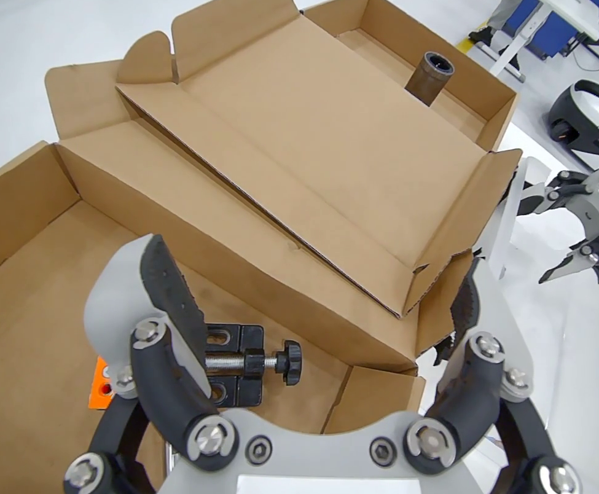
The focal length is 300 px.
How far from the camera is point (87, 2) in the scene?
1322 mm

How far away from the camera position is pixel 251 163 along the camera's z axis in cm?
26.9

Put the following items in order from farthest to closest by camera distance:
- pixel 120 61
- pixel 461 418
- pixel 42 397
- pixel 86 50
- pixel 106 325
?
pixel 86 50, pixel 120 61, pixel 42 397, pixel 106 325, pixel 461 418

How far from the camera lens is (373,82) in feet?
1.170

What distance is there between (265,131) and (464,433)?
0.292 metres

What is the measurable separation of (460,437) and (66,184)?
1.004ft

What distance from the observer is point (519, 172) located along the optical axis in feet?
0.954

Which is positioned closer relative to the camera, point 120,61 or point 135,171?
point 135,171

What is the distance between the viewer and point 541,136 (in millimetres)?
1926

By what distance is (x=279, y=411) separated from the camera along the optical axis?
0.756 ft

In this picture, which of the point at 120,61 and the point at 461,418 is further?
the point at 120,61

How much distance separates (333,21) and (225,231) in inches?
17.46

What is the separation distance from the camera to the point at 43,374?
20.5cm

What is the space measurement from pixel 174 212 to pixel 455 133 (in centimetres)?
33.7

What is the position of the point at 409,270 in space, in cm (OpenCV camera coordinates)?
(10.1, 2.2, 26.5)

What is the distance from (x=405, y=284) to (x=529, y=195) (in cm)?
17.4

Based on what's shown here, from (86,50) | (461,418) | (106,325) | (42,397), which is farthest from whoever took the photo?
(86,50)

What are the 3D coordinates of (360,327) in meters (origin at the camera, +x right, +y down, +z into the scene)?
(0.043, 0.057, 0.206)

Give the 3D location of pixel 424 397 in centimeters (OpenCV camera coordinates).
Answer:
(11.2, 13.5, 25.5)

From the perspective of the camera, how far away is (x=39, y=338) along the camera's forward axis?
21.4 centimetres

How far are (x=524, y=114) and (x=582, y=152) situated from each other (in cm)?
49.0

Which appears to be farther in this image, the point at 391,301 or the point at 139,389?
the point at 391,301

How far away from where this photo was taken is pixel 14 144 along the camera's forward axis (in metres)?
0.975
